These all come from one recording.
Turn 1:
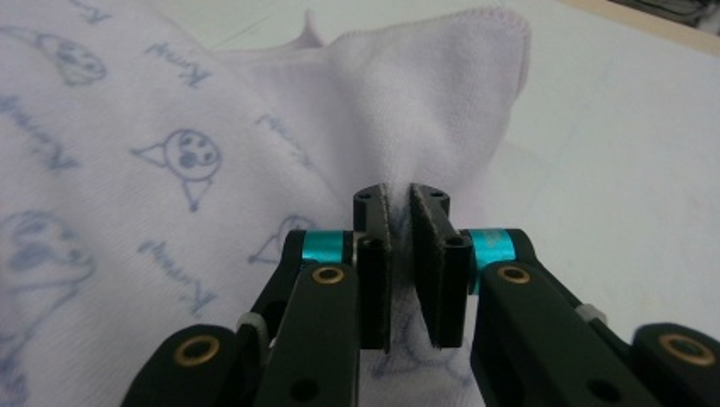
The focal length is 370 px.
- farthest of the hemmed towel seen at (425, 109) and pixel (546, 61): Pixel (546, 61)
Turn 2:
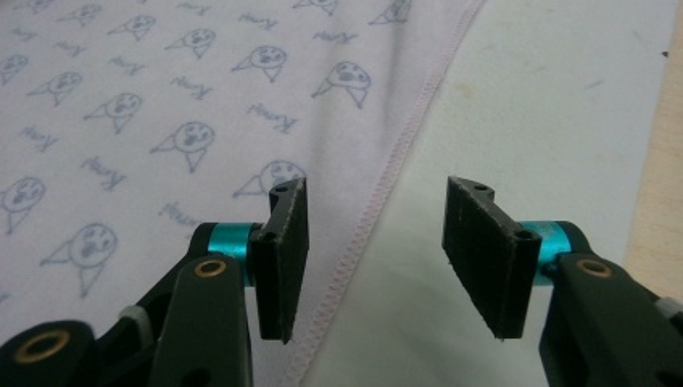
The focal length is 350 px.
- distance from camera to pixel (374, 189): 13.7 centimetres
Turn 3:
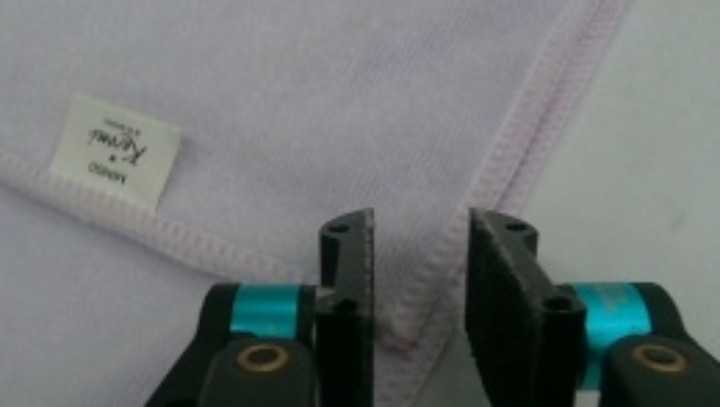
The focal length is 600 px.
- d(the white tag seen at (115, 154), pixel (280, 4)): 6.0 centimetres
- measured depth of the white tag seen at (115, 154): 12.5 centimetres
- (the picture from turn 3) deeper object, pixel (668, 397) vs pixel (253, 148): Pixel (253, 148)
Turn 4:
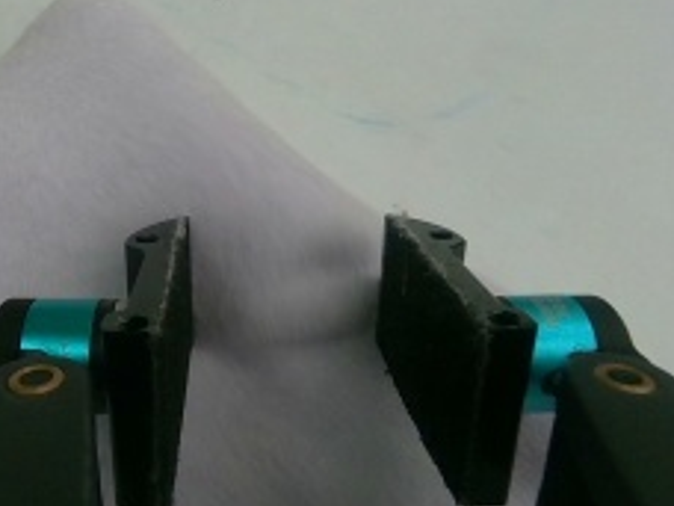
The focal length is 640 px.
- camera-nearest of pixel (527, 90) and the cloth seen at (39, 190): The cloth seen at (39, 190)
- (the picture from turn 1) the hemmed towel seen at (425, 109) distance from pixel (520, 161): 6.3 centimetres
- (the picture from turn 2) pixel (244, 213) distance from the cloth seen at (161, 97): 9.5 centimetres
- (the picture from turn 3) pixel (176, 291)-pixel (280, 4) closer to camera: Pixel (176, 291)
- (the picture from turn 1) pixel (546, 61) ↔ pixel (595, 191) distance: 10.1 centimetres
